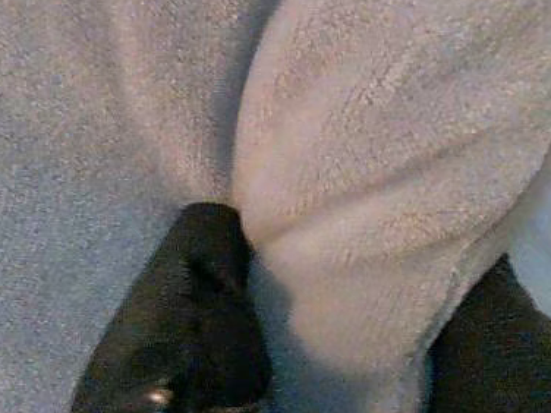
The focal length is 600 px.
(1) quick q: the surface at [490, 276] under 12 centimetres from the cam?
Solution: Yep.
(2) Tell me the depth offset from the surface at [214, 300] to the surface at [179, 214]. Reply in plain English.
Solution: Depth difference is 2.4 centimetres.
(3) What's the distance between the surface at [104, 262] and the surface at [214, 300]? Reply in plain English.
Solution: Estimated: 3.2 centimetres.
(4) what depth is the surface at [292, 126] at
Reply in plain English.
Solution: Approximately 7.3 centimetres.
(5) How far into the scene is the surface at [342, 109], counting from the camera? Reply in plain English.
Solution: About 6.7 centimetres.
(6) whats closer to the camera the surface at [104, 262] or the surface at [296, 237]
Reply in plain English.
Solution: That would be the surface at [296, 237].
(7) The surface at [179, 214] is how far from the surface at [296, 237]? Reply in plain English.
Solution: My estimate is 2.6 centimetres.
